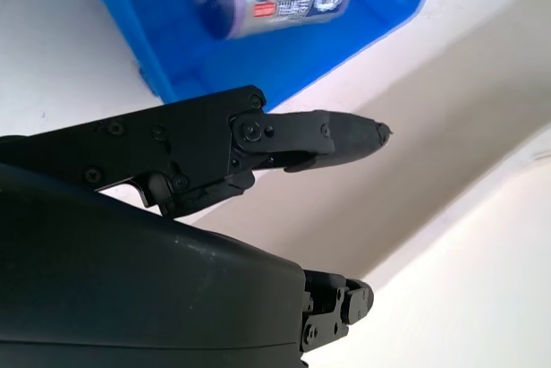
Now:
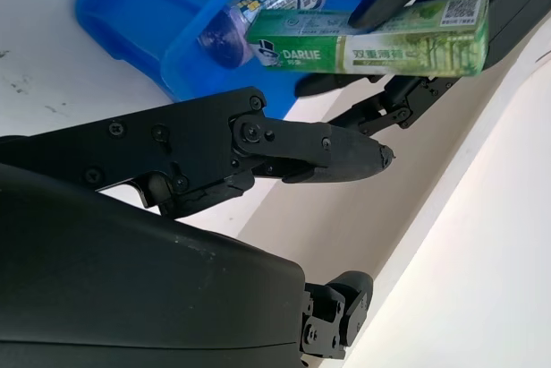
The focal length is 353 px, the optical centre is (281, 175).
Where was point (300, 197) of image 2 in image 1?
[263, 214]
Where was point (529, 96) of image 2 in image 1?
[520, 189]
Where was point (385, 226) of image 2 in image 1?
[340, 273]
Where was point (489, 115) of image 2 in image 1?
[476, 195]
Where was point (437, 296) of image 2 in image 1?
[369, 362]
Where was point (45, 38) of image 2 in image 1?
out of view
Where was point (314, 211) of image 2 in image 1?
[273, 233]
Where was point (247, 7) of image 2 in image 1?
out of view
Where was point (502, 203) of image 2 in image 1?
[462, 287]
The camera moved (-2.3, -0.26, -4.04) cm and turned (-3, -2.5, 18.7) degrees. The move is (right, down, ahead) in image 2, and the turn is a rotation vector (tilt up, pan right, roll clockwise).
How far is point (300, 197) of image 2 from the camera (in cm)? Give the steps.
Match in image 1: (263, 214)
Lens distortion: small
Without the rotation = (263, 214) rotated by (3, 2.5, -18.7) degrees = (289, 197)
Parallax in x = 289 - 300 = -11 px
Pixels from centre = 289 - 281 = 8 px
Depth = (focal length * move right - pixels from centre * move ahead) / parallax = (353 * (-2.3) - 8 * (-4.04)) / (-11) = (-811.9 - (-32.32)) / (-11) = -779.58 / (-11) = 70.9 cm
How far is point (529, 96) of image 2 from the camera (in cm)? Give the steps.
Match in image 1: (520, 189)
Lens distortion: small
Without the rotation = (520, 189) rotated by (3, 2.5, -18.7) degrees = (533, 88)
Parallax in y = 88 - 96 = -8 px, too small to triangulate
Depth by eye: about 67.0 cm
